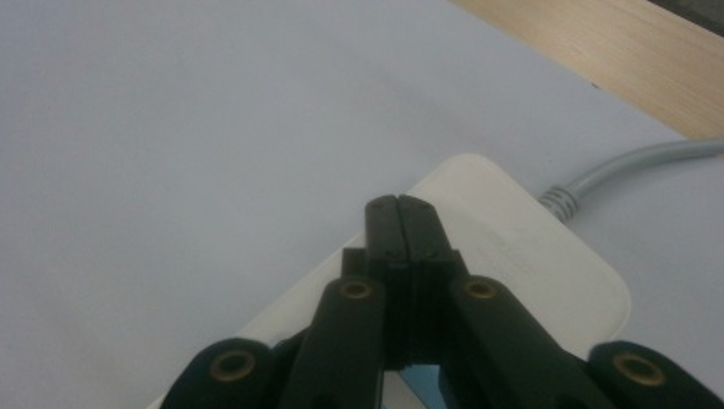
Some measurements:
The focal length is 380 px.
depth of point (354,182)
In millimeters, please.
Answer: 159 millimeters from the camera.
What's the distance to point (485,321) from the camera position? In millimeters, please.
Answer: It's 63 millimeters away.
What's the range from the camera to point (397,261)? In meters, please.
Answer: The depth is 0.079 meters.
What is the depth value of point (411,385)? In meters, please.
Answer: 0.081 meters, roughly.
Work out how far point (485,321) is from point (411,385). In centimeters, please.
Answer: Looks like 2.8 centimeters.
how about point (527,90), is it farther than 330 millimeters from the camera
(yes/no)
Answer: No
